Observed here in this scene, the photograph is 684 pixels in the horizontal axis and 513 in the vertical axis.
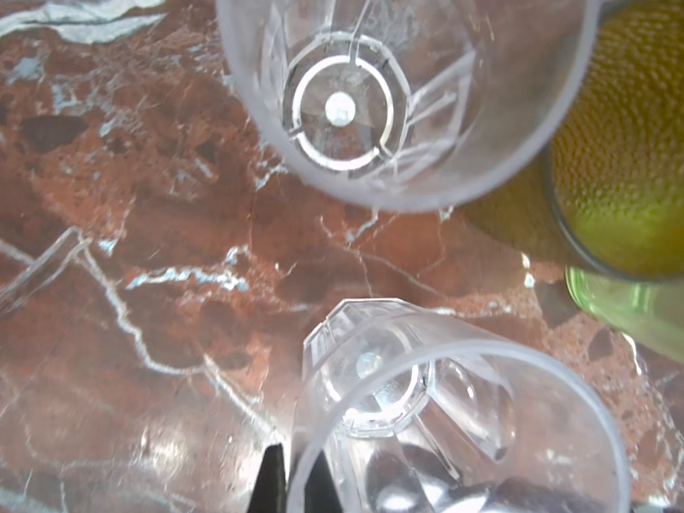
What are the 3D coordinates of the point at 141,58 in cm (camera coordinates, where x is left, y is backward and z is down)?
(8.8, -15.0, -8.1)

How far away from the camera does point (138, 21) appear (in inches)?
5.84

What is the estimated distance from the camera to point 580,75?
0.086 meters

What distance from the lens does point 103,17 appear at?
0.478 ft

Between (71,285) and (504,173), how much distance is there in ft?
0.581

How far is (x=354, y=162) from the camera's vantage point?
0.557ft

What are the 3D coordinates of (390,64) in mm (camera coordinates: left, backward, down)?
(-21, -168, -81)

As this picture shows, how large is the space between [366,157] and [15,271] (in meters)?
0.168

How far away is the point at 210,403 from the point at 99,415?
0.175ft

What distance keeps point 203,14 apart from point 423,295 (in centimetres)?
15.7

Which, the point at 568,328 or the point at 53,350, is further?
the point at 568,328

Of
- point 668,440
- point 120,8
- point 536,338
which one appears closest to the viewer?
point 120,8

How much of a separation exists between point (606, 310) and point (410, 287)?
94 mm

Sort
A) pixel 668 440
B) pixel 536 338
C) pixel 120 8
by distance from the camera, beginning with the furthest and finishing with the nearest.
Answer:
pixel 668 440 > pixel 536 338 > pixel 120 8

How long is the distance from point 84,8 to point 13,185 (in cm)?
7.8

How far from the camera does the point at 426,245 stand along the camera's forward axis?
0.592 feet

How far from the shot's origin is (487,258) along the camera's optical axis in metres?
0.187

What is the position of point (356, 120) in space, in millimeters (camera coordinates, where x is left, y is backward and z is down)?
(-6, -168, -58)

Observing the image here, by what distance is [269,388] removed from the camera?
0.173 meters

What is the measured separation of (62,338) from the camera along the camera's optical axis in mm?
154

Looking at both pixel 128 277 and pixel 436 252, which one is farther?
pixel 436 252

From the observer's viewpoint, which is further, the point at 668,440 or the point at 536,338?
the point at 668,440

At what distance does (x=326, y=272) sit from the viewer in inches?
6.81
